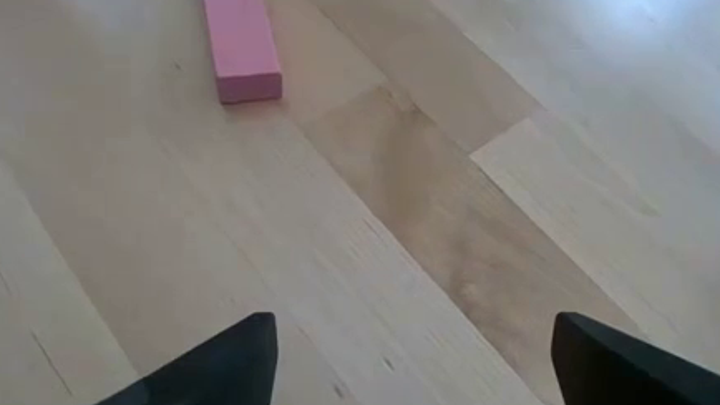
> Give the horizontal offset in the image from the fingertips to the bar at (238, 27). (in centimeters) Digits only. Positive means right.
-6.3
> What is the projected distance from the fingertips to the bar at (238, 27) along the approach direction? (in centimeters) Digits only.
13.2
